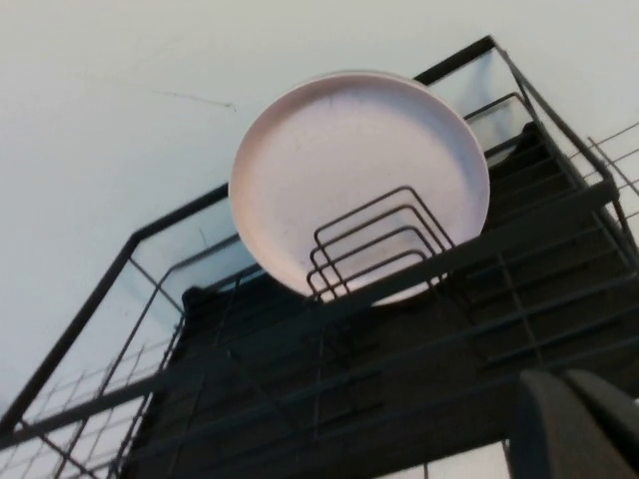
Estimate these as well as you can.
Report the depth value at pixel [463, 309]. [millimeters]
432
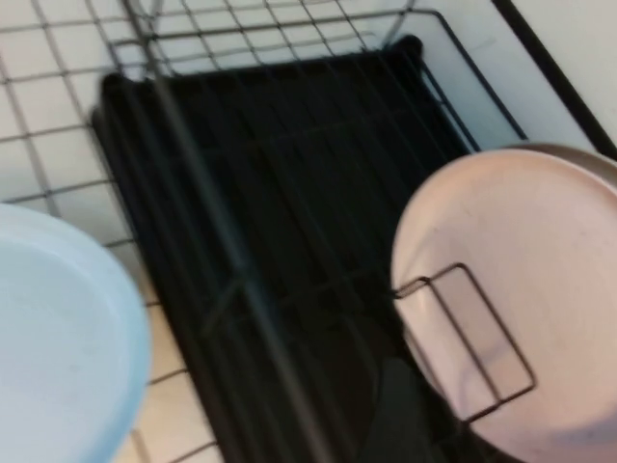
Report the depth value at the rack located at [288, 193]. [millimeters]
445
